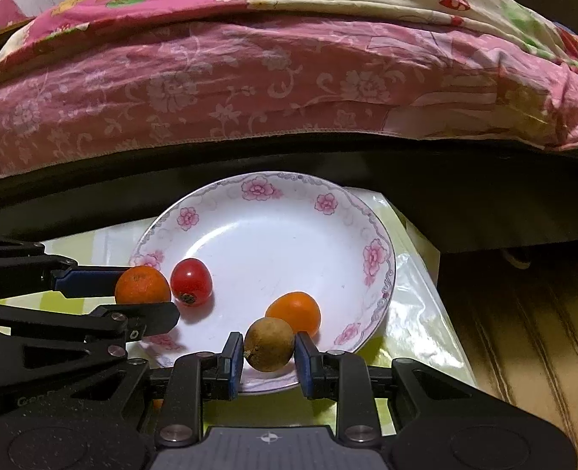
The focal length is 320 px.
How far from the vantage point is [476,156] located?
28.1cm

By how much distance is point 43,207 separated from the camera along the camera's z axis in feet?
0.87

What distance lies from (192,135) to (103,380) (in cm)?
23.3

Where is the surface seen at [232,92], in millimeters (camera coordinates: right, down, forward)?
(-45, -121, 243)

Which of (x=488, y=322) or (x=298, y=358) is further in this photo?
(x=488, y=322)

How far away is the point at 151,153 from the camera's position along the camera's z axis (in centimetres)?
26.4

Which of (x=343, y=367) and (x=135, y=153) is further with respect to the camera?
(x=135, y=153)

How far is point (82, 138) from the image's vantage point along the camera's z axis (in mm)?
239

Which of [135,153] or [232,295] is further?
[135,153]

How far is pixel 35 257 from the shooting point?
5.07 inches

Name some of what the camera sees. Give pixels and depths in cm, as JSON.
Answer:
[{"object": "red tomato", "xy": [192, 280], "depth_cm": 19.5}, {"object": "small orange fruit", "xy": [294, 312], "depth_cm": 17.1}, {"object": "orange mandarin", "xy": [142, 284], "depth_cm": 15.9}, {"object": "brown round fruit", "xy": [268, 344], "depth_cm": 13.1}]

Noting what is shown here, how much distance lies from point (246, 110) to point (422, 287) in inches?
7.90

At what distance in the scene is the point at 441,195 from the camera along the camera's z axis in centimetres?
30.9

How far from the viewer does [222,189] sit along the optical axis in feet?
0.86

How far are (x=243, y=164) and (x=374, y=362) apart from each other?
0.631ft

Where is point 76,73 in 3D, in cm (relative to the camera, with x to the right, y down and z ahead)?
(-19.6, -15.9, 22.0)

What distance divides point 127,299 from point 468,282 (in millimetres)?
616

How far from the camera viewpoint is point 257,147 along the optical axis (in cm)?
27.1
